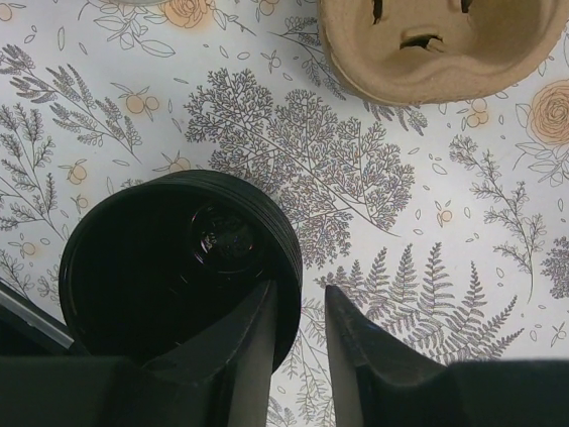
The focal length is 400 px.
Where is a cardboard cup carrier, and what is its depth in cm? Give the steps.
Position in the image: (442, 61)
Edges: (327, 52), (549, 52)
Span in the image = 549 - 327 = 222 px
True span: about 9.6 cm
Distance = focal length * true span / span in the image = 400 * 9.6 / 222 = 17.3 cm
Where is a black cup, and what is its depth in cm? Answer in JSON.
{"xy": [160, 274], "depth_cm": 20.3}
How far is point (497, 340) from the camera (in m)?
0.29
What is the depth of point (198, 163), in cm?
25.9
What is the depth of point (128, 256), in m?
0.18
